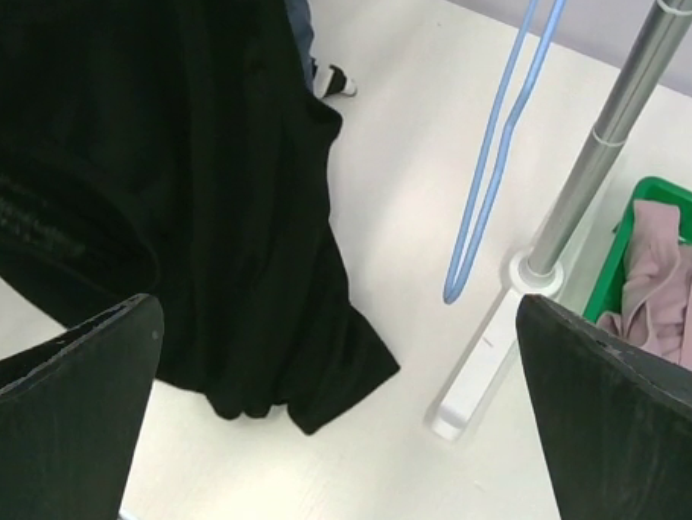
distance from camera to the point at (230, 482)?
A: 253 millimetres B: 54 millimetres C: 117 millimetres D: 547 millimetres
D
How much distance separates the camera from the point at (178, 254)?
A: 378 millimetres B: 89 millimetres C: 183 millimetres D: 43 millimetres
A
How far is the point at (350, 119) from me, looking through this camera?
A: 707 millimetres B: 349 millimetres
A
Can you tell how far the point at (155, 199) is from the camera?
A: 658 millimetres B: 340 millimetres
B
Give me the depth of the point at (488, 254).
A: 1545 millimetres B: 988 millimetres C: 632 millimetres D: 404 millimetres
C
